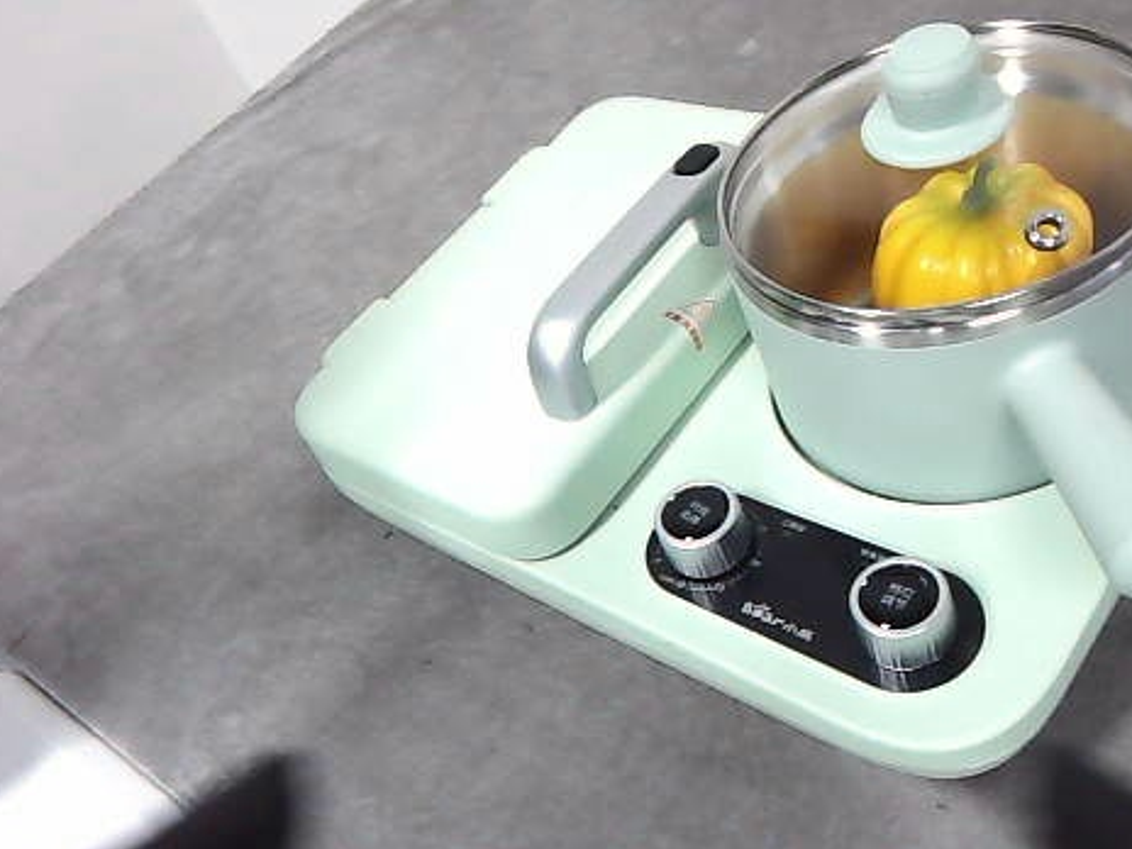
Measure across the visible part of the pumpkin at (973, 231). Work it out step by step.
Actual span ~ 7.9 cm
Edge pixels: (873, 261), (1082, 200)
Span in pixels = sqrt((1082 - 873)**2 + (261 - 200)**2) = 218 px
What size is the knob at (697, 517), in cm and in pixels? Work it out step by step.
Actual span ~ 3.7 cm
Edge pixels: (682, 486), (724, 571)
Span in pixels = sqrt((724 - 682)**2 + (571 - 486)**2) = 95 px
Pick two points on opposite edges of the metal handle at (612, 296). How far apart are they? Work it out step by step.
Actual span ~ 13.1 cm
Edge pixels: (540, 394), (725, 146)
Span in pixels = sqrt((725 - 540)**2 + (394 - 146)**2) = 309 px
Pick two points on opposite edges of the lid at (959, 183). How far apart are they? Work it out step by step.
Actual span ~ 9.9 cm
Edge pixels: (918, 28), (997, 327)
Span in pixels = sqrt((997 - 918)**2 + (327 - 28)**2) = 309 px
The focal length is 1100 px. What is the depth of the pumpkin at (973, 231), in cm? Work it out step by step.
Distance = focal length * actual span / span in pixels = 1100 * 7.9 / 218 = 39.9 cm
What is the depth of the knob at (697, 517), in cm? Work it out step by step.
Distance = focal length * actual span / span in pixels = 1100 * 3.7 / 95 = 42.8 cm
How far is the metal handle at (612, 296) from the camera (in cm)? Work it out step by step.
Distance = focal length * actual span / span in pixels = 1100 * 13.1 / 309 = 46.6 cm
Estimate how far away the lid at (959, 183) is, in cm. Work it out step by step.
Distance = focal length * actual span / span in pixels = 1100 * 9.9 / 309 = 35.2 cm
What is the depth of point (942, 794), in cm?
39.1
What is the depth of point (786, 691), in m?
0.38
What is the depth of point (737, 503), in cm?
40.5
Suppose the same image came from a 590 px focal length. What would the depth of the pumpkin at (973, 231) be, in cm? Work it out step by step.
Distance = focal length * actual span / span in pixels = 590 * 7.9 / 218 = 21.4 cm
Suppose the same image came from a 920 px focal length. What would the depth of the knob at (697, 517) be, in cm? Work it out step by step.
Distance = focal length * actual span / span in pixels = 920 * 3.7 / 95 = 35.8 cm
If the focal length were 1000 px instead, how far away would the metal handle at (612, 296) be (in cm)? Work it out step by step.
Distance = focal length * actual span / span in pixels = 1000 * 13.1 / 309 = 42.4 cm
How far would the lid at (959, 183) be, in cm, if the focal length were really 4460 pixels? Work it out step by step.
Distance = focal length * actual span / span in pixels = 4460 * 9.9 / 309 = 142.9 cm
